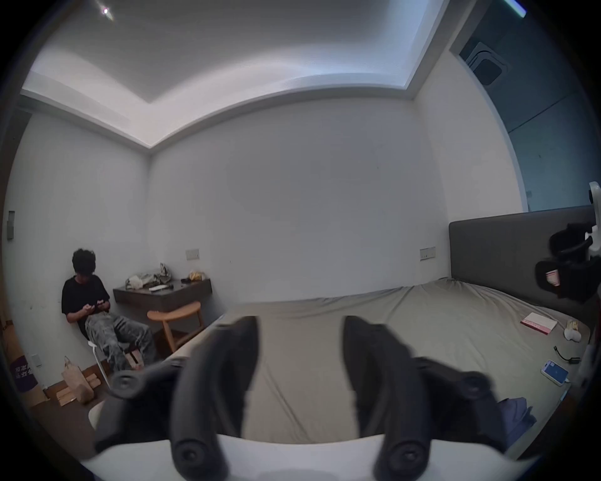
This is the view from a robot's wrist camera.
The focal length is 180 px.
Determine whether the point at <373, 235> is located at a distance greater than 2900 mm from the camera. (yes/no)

no

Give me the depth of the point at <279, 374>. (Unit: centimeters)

Somewhere near 56.7 cm.

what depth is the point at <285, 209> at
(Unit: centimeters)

About 144.3 cm from the camera.

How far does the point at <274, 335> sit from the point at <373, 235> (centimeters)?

Looks like 104.2 cm.

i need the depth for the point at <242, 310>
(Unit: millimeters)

Its depth is about 1304 mm.

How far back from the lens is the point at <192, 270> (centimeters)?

It's roughly 156.5 cm from the lens.

